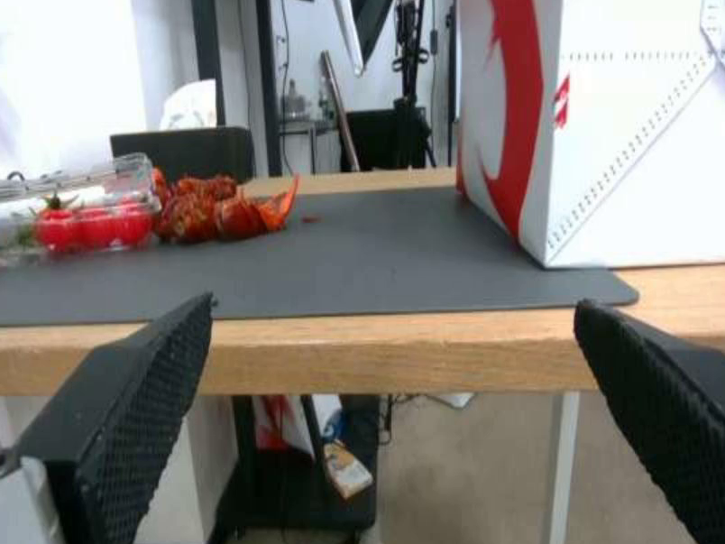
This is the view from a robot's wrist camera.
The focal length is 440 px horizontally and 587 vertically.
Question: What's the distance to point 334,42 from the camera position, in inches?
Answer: Maybe 106.8 inches.

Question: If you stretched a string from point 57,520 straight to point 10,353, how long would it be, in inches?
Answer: Estimated: 8.3 inches.

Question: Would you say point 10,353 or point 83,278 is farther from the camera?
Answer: Farther: point 83,278

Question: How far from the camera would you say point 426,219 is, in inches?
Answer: Around 16.9 inches.

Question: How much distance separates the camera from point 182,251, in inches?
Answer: It's roughly 14.9 inches from the lens.

